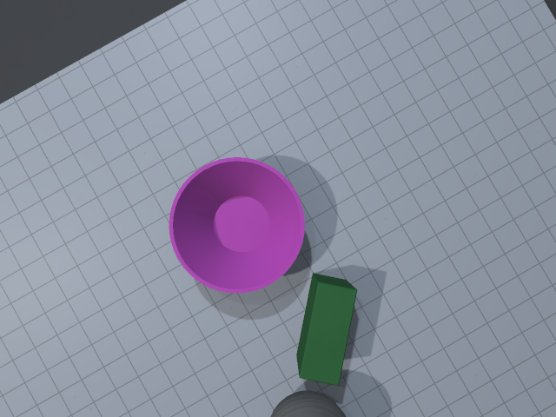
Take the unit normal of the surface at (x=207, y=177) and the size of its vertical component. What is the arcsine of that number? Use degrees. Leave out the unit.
36
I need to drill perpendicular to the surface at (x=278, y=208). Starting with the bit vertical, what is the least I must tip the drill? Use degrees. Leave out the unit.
52
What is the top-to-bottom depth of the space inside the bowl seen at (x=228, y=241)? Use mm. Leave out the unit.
32
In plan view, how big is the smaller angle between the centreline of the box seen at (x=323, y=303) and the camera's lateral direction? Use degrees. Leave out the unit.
79
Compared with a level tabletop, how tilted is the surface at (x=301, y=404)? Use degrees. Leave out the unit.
78
